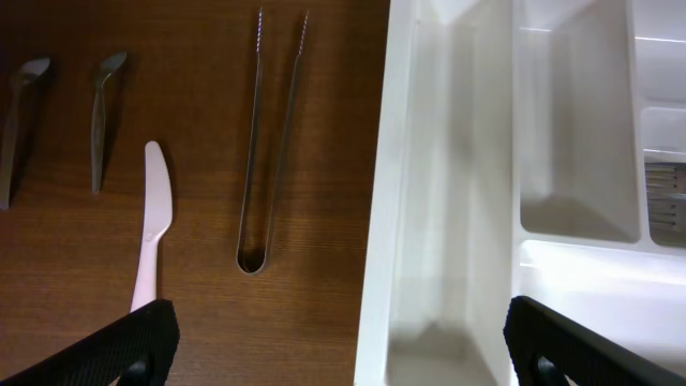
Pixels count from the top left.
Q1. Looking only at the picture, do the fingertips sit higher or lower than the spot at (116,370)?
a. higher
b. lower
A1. a. higher

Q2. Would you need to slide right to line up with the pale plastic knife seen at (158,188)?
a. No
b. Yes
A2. a. No

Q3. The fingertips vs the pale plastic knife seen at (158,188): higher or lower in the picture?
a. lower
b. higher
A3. a. lower

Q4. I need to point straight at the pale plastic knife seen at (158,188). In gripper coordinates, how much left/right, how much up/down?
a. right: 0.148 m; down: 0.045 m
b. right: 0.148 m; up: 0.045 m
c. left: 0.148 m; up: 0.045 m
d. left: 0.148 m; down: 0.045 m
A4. d. left: 0.148 m; down: 0.045 m

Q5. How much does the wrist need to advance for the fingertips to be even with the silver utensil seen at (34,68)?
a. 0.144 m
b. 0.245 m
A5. b. 0.245 m

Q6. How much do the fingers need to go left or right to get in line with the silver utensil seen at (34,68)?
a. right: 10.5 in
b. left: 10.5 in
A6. b. left: 10.5 in

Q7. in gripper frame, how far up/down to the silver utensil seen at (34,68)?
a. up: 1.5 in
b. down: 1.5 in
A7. a. up: 1.5 in

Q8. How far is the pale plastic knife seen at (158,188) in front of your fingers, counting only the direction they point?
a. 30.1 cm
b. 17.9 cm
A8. b. 17.9 cm

